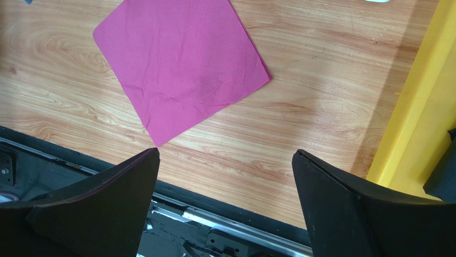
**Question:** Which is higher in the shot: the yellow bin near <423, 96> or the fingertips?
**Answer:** the yellow bin near <423, 96>

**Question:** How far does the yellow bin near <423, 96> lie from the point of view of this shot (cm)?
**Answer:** ~19.8 cm

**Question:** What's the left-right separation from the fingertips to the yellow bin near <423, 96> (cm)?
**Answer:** 17.3 cm right

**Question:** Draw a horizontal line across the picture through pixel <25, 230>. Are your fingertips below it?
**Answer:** no

